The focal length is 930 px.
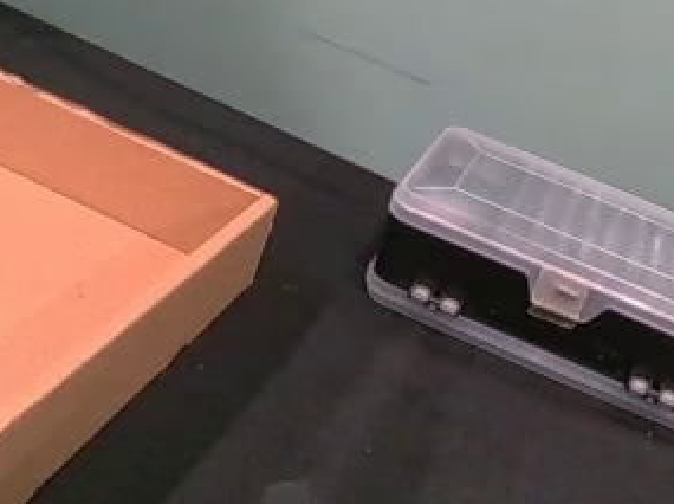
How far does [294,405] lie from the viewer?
12.79 inches

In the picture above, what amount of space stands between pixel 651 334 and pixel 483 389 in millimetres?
67

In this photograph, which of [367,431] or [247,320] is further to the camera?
[247,320]

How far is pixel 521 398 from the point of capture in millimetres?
358

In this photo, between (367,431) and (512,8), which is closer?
(367,431)

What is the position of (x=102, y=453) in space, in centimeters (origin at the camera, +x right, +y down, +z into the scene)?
(-6.8, 5.9, 28.7)

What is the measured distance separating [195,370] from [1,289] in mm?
72

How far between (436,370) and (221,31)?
0.51 metres

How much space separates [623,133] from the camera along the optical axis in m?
0.68

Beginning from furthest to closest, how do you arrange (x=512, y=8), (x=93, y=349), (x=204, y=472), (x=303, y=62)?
1. (x=303, y=62)
2. (x=512, y=8)
3. (x=204, y=472)
4. (x=93, y=349)

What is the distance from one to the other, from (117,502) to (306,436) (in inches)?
2.59

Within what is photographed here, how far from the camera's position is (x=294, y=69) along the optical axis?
779mm

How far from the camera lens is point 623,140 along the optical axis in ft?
2.24

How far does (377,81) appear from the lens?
75.0 cm

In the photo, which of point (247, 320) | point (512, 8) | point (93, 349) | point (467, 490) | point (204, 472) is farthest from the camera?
point (512, 8)

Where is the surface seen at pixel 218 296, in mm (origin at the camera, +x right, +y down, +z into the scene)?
(-42, 16, 343)

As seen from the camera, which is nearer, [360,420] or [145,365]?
[145,365]

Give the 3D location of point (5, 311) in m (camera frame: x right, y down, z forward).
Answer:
(-0.109, 0.019, 0.323)

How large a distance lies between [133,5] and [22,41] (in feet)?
1.13

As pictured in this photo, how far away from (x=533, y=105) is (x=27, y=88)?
428 mm

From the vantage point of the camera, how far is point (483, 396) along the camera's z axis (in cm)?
35.4

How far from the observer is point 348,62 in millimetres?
755

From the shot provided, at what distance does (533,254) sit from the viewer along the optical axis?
13.98 inches
